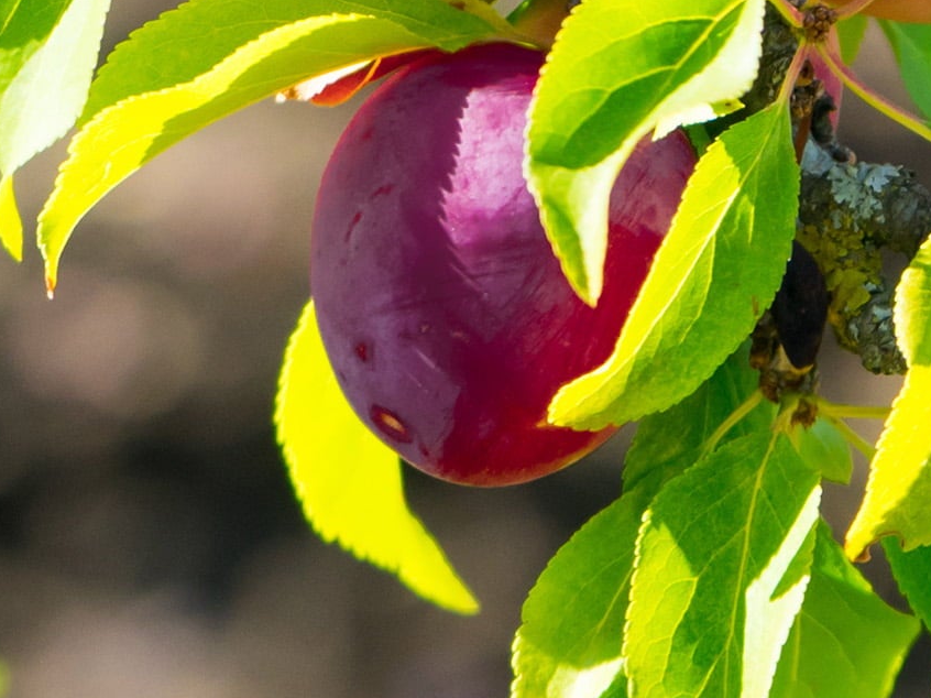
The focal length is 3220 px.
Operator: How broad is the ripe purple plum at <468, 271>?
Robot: 38 millimetres.
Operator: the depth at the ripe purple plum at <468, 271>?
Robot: 359 millimetres.
